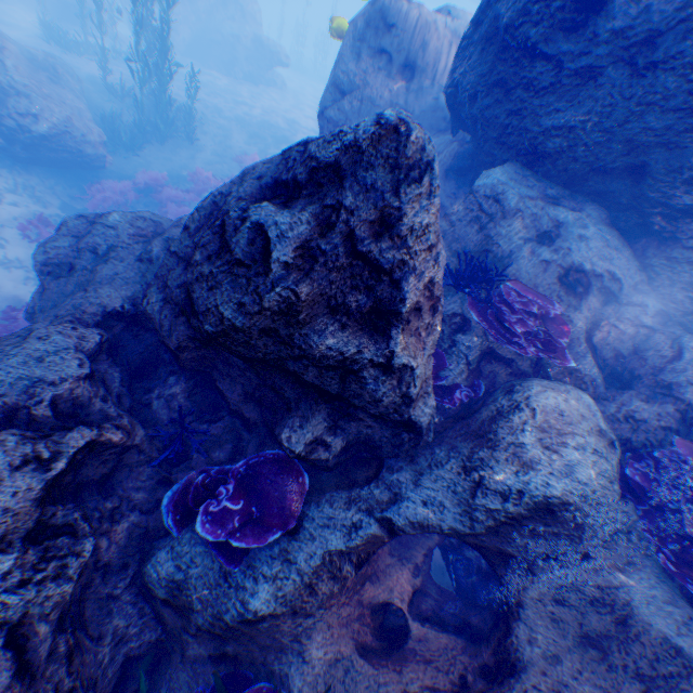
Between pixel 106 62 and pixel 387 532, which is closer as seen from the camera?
pixel 387 532

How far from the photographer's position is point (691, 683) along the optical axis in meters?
2.97

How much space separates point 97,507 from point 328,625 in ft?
8.60

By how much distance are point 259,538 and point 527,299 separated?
4316 millimetres

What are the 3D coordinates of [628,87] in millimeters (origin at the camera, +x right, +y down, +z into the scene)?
(3797, -3491, 4664)

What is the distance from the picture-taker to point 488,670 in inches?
138

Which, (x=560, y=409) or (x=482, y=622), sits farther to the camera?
(x=482, y=622)

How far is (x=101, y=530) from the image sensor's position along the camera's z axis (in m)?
3.28

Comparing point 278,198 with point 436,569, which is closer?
point 278,198

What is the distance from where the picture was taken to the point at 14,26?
1816 centimetres

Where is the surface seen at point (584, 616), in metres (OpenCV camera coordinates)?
(2.44, 2.77, 3.55)

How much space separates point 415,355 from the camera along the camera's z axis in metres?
3.32

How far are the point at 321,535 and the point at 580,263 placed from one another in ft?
17.8

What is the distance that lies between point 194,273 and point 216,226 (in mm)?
457

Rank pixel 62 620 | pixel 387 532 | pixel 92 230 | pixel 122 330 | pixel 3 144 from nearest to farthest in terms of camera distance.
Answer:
pixel 62 620 → pixel 387 532 → pixel 122 330 → pixel 92 230 → pixel 3 144

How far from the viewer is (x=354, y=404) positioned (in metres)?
3.50

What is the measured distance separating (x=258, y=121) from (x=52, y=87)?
10108 millimetres

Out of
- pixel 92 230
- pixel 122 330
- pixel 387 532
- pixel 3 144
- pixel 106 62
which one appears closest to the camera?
pixel 387 532

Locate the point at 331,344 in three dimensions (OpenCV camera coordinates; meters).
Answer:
(-0.13, -0.01, 3.02)

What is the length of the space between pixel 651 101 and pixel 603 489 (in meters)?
5.00

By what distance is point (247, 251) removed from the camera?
110 inches

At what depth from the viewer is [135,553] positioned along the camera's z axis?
11.4ft

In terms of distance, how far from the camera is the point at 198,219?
3.76 metres
